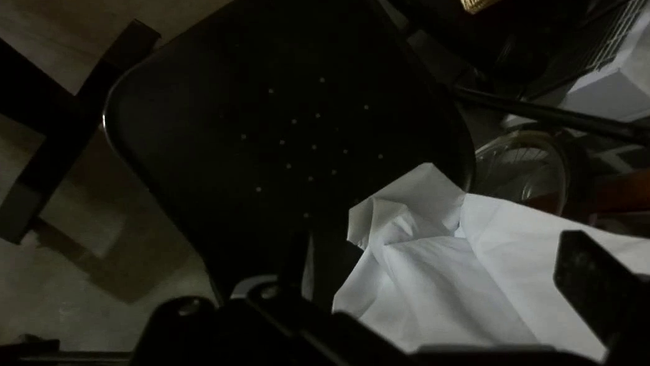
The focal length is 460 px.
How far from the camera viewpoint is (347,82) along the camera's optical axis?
2.028ft

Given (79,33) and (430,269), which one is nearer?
(430,269)

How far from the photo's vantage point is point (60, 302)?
1239mm

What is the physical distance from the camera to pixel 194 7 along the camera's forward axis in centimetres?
138.3

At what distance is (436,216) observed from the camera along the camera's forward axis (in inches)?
23.14

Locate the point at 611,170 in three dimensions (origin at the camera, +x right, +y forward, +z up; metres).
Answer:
(0.580, 0.895, 0.025)

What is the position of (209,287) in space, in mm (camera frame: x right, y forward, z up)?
(-319, 1290, -291)

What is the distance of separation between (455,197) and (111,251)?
102.0 cm

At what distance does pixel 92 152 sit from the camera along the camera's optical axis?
1290 millimetres

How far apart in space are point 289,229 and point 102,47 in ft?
3.40

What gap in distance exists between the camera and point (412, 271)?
447 mm

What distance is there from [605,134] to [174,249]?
1119mm

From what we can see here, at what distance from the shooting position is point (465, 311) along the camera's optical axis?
390 mm

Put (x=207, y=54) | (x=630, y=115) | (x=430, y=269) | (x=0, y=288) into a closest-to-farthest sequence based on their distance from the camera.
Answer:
1. (x=430, y=269)
2. (x=207, y=54)
3. (x=630, y=115)
4. (x=0, y=288)

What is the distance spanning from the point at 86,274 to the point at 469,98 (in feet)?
3.65

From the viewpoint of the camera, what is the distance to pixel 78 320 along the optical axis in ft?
4.07

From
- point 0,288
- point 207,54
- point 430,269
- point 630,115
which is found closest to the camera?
point 430,269

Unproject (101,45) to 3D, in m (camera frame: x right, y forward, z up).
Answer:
(-0.625, 1.329, 0.385)

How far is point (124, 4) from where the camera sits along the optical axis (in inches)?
53.21

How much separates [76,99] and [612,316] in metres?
1.15

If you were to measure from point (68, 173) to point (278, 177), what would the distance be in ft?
3.05

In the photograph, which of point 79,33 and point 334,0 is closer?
point 334,0

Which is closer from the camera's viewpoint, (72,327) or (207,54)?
(207,54)
